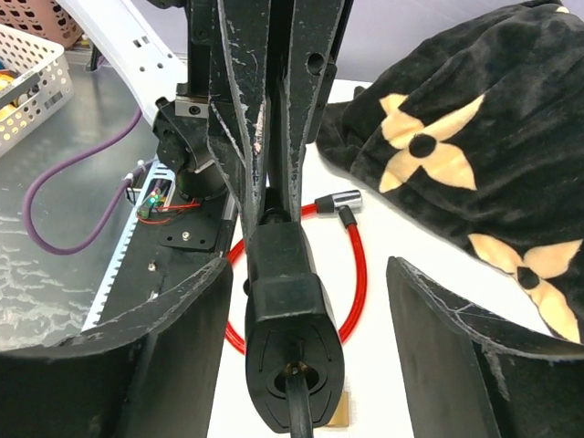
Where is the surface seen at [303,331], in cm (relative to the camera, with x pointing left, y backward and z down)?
(-0.3, -10.7, 3.1)

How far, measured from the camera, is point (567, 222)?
373mm

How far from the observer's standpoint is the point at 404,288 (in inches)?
4.70

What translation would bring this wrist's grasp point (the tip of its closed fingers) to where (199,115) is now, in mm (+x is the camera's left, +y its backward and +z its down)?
(96, -241, -118)

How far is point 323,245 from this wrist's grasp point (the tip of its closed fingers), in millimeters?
345

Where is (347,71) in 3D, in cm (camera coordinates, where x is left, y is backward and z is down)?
(-10.3, -72.5, -27.3)

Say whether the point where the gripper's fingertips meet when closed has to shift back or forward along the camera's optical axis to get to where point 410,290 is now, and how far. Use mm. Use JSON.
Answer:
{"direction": "back", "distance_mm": 35}

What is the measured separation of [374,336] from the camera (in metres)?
0.42

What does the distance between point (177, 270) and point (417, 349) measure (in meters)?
0.40

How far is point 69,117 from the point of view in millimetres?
622

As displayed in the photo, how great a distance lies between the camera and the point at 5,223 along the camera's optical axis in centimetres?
50.3

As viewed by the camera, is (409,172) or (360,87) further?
(360,87)

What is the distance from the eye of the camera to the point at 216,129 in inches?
7.91

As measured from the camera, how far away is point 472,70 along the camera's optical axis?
1.385 feet

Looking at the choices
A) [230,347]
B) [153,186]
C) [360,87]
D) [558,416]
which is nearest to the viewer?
[558,416]

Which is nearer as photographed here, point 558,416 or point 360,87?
point 558,416

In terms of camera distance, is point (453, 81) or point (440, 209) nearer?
point (453, 81)

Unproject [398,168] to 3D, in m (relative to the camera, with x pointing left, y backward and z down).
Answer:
(-0.135, -0.493, -0.064)

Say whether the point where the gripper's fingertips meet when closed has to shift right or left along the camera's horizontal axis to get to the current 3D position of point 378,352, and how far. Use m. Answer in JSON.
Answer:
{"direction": "right", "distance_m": 0.086}

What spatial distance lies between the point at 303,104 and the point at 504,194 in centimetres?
34.0

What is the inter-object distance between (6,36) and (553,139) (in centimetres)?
75.2

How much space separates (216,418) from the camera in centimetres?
37.8

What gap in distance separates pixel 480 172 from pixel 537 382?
1.375ft

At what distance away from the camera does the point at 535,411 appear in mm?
55

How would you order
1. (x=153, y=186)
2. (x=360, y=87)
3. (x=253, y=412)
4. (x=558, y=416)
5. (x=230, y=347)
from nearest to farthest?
(x=558, y=416), (x=253, y=412), (x=230, y=347), (x=153, y=186), (x=360, y=87)

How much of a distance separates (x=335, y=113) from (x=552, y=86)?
1.003ft

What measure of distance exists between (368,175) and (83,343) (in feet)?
1.59
